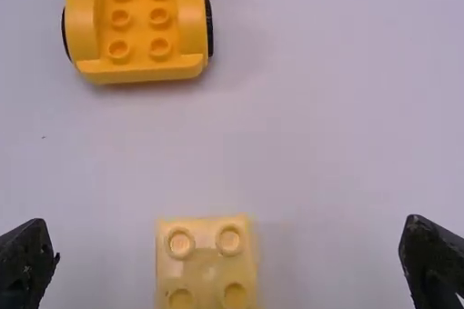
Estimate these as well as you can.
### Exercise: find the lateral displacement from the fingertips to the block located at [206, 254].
0.6cm left

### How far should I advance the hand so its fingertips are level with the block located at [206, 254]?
1.1cm

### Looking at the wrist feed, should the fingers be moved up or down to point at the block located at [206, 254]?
down

